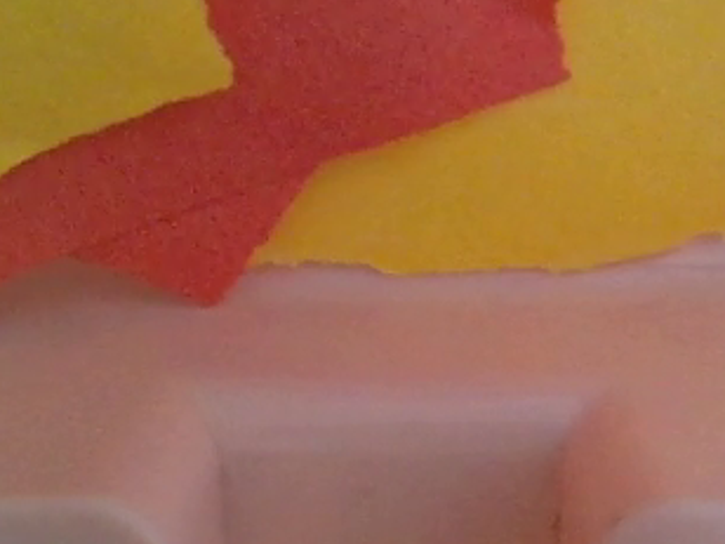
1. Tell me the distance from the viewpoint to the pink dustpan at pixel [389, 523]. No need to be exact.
61 mm
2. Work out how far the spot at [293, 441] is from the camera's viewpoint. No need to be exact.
59 mm
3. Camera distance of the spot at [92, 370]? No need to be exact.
64 mm
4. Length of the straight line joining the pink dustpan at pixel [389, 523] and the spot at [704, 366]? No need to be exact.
24 mm
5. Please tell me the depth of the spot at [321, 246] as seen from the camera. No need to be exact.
72 mm
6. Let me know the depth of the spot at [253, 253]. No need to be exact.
72 mm
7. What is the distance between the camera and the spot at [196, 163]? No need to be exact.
69 mm
